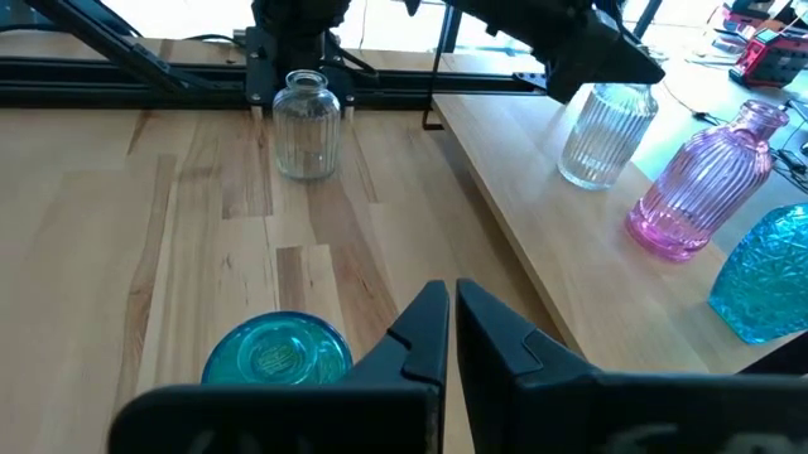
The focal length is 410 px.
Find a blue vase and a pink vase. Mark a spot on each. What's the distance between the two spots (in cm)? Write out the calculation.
Blue vase: at (759, 295), depth ≈ 28.2 cm
Pink vase: at (720, 168), depth ≈ 30.0 cm
Gap across the image ≈ 9.2 cm
Depth gap = 30.0 − 28.2 = 1.8 cm
Straight-line distance = √(gap across the image² + depth gap²) = √(9.2² + 1.8²) = 9.4 cm
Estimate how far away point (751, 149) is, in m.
0.29
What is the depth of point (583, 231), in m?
0.36
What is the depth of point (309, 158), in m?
0.40
